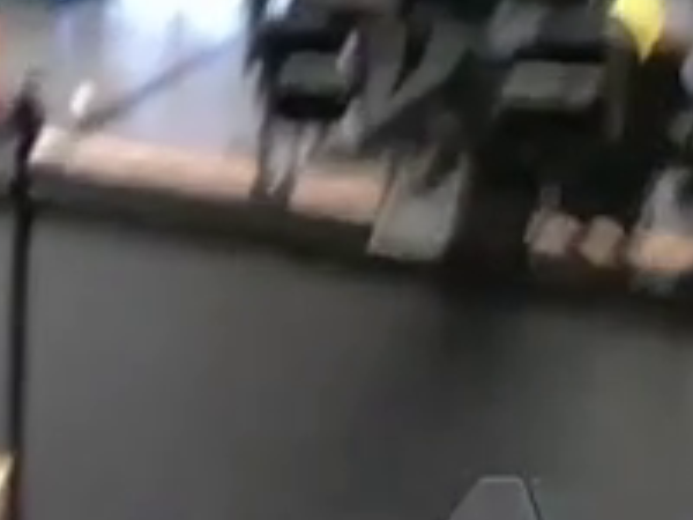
Can you tell how far pixel (213, 272) is from the camera (millimeters)? Leave out the unit.
724

What's the straight distance from pixel (213, 272) over to pixel (282, 199) (millimeters)? Leave out the unit.
142

Pixel (317, 358) is how far from the camera (millimeters)? Leave out the unit.
616

Looking at this photo, would you say pixel (632, 390) is nearer to the camera than pixel (282, 199)?
yes

depth of pixel (469, 390)
Report lengths in millimeters. Leave out the unit.
601

Check the photo: how much farther is pixel (285, 64) than pixel (684, 490) (millimeters)? Leave out the unit.
80

